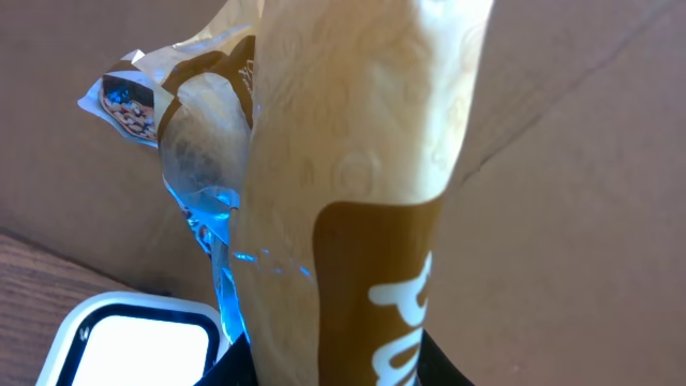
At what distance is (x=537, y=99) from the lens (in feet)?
0.592

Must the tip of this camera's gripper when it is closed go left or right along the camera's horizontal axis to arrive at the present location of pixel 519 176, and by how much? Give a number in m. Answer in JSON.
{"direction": "right", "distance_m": 0.108}

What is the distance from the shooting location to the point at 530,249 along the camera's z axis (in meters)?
0.240

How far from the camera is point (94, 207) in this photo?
250 mm

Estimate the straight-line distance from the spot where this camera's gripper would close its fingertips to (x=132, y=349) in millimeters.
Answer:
149

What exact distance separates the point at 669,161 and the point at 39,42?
35.3 cm

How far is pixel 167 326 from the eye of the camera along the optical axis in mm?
195

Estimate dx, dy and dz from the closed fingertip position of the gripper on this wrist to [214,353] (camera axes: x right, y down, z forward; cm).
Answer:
(-7.4, 6.1, 11.0)

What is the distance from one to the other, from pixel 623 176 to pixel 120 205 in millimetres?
327

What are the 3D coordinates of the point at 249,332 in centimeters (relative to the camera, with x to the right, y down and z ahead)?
(-1.8, 2.8, 6.8)

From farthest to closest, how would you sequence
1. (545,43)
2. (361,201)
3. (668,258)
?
(668,258) > (545,43) > (361,201)

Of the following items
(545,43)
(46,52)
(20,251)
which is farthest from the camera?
(20,251)

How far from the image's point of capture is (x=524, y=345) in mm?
305

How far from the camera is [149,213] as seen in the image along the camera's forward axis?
0.818 feet

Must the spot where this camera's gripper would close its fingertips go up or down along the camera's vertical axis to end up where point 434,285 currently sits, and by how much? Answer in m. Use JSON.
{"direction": "down", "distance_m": 0.038}

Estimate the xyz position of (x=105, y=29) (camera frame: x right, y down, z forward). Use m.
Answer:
(-0.122, -0.084, 0.178)

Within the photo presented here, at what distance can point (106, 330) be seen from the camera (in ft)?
0.589

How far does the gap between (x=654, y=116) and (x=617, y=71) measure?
36 mm

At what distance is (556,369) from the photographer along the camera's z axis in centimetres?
32.3

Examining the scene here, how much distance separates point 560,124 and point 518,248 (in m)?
0.092

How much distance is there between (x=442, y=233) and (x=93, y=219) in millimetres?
255

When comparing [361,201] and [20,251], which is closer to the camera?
[361,201]

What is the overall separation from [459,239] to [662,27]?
15.1 cm

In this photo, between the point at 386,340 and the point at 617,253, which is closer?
the point at 386,340

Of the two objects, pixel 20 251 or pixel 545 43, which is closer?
pixel 545 43

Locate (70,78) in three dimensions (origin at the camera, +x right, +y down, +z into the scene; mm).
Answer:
(-153, -64, 196)

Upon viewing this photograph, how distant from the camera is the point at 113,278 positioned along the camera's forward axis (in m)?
0.282
